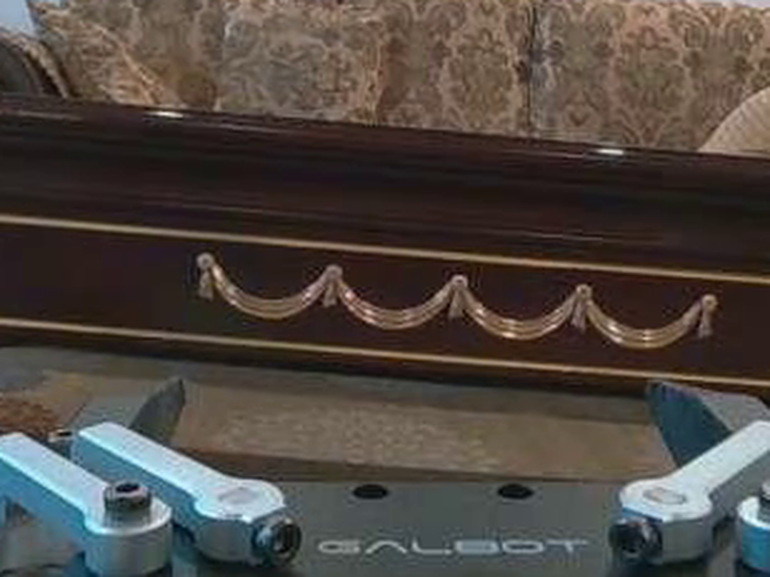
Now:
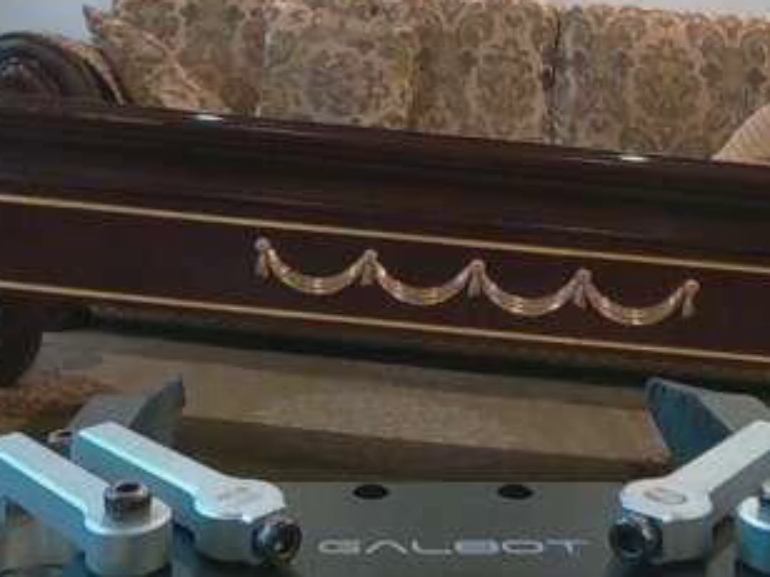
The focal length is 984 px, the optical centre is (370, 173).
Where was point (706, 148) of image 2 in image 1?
[691, 141]
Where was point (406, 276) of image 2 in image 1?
[376, 295]
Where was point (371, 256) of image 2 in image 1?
[334, 272]
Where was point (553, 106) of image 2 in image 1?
[530, 98]
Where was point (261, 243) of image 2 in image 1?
[204, 259]
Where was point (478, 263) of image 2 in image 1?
[460, 279]
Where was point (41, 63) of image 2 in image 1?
out of view
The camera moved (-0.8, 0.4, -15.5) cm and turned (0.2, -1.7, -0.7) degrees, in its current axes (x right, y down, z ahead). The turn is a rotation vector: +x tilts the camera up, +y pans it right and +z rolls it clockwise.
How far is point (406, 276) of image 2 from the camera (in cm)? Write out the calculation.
Match in image 1: (376, 295)
Lens distortion: small
Corrected for the turn = (376, 295) rotated by (-0.2, 1.7, 0.7) degrees = (404, 299)
Parallax in y = 299 - 276 = 23 px
Pixels from centre = 299 - 173 = 126 px
Depth = (focal length × move down - pixels from centre × move ahead) / parallax = (984 × 0.4 - 126 × (-15.5)) / 23 = (393.6 - (-1953)) / 23 = 2346.6 / 23 = 102.0 cm
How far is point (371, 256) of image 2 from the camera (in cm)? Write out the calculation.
Match in image 1: (334, 272)
Lens distortion: small
Corrected for the turn = (334, 272) rotated by (-0.2, 1.7, 0.7) degrees = (362, 275)
Parallax in y = 275 - 256 = 19 px
Pixels from centre = 275 - 173 = 102 px
Depth = (focal length × move down - pixels from centre × move ahead) / parallax = (984 × 0.4 - 102 × (-15.5)) / 19 = (393.6 - (-1581)) / 19 = 1974.6 / 19 = 103.9 cm
